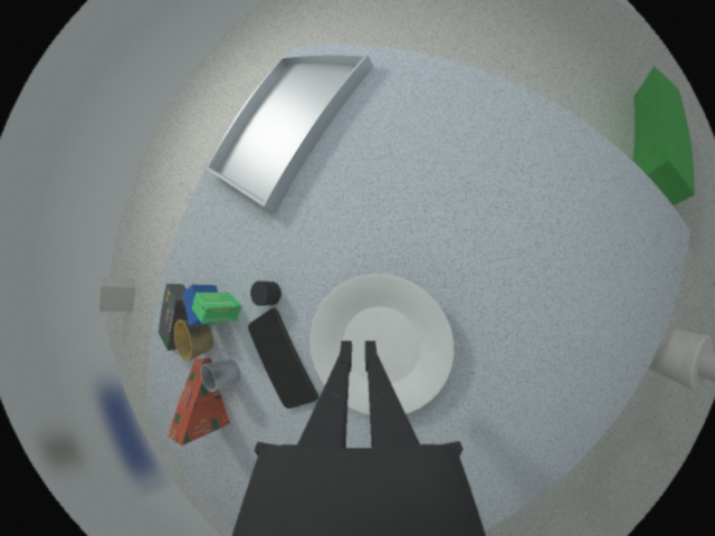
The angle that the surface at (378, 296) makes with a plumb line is 62°.
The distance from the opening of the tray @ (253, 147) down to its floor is 0.02 metres.
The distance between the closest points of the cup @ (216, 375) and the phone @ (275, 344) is 0.07 metres.
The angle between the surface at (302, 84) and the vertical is 90°.
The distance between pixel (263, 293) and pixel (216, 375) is 0.16 metres.
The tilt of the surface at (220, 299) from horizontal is 90°.
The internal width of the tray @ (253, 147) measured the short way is 0.22 metres.
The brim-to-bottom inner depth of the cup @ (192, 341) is 0.05 metres.
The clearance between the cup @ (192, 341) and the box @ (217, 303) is 0.06 metres.
